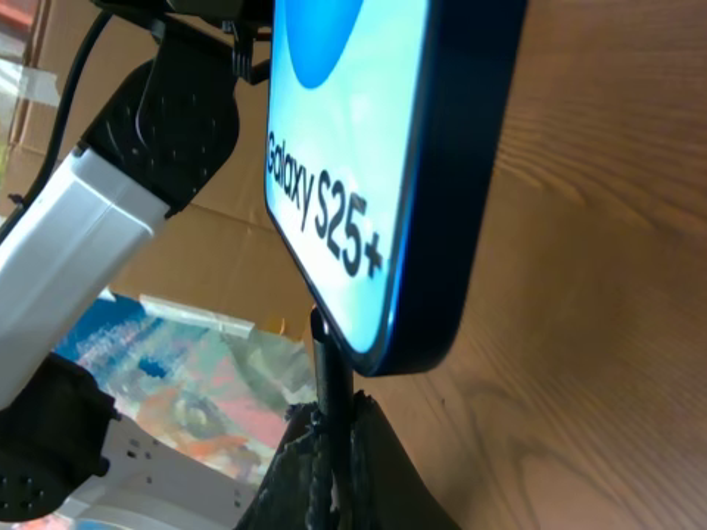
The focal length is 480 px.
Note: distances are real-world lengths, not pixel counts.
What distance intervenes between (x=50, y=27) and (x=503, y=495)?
0.89m

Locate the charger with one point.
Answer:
[327,361]

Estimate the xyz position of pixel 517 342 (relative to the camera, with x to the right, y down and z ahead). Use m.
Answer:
(0.155, 0.073, 0.462)

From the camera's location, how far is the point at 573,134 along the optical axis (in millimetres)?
475

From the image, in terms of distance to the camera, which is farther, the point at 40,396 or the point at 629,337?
the point at 629,337

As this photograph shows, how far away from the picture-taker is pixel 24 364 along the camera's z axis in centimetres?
26.0

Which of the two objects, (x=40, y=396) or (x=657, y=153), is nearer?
(x=40, y=396)

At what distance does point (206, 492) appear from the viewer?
14.82 inches

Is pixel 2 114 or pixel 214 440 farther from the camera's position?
pixel 214 440

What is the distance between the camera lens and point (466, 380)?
0.51 m

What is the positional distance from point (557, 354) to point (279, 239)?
0.60 m

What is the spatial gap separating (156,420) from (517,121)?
3.017 ft

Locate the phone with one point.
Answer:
[358, 147]

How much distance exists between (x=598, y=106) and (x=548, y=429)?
296 mm

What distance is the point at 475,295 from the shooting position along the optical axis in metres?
0.54

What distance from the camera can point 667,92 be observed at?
395 mm

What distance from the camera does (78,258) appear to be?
24.0 centimetres

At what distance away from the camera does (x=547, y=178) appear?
0.49 meters

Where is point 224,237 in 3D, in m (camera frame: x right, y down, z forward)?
(-0.243, -0.051, 0.888)
